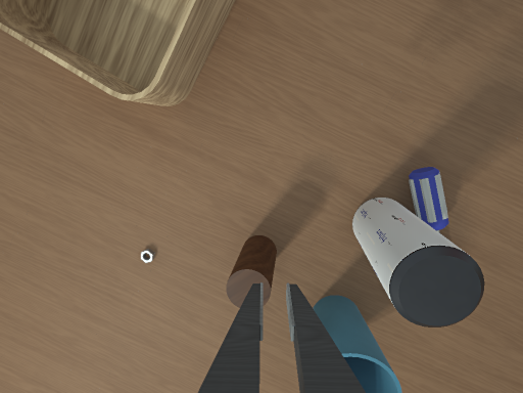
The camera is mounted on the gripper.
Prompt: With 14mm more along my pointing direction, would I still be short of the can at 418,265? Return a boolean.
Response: True

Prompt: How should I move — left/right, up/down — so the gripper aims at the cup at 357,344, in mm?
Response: Right 69mm and down 99mm.

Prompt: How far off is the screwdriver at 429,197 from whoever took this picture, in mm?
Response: 272mm.

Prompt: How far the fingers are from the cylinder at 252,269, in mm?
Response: 100mm.

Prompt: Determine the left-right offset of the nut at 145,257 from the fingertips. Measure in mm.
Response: Left 135mm.

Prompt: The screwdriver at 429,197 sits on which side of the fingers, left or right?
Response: Right.

